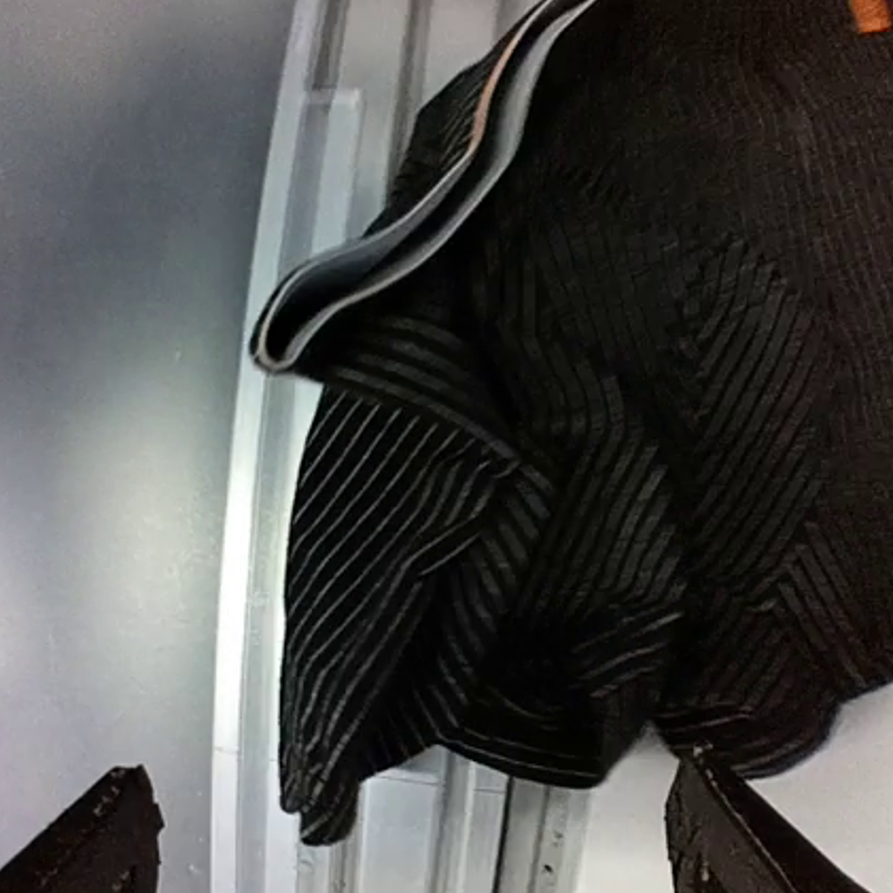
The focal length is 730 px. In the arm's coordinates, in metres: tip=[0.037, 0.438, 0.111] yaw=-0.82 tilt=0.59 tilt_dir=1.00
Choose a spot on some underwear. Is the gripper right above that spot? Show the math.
Underwear: pixel (686, 418)
Spot straight below the gripper: (469, 677)
Error right in the picture ≈ 0.061 m
Error up in the picture ≈ 0.068 m
Picture right, in the arm's axes = (cos(yaw), sin(yaw)) = (cos(-0.82), sin(-0.82)) = (0.682, -0.731)
Picture up, in the arm's axes = (-sin(yaw), cos(yaw)) = (0.731, 0.682)
Move = error right * picture right + error up * picture up = 0.061 * (0.682, -0.731) + 0.068 * (0.731, 0.682) = (0.091, 0.002) m
New position = tip + move = (0.037, 0.438) + (0.091, 0.002) = (0.128, 0.440) m
Distance to move = sqrt(0.091^2 + 0.002^2) = 0.091 m
Lined up (within 0.02 m)? 0.091 >= 0.02, so no
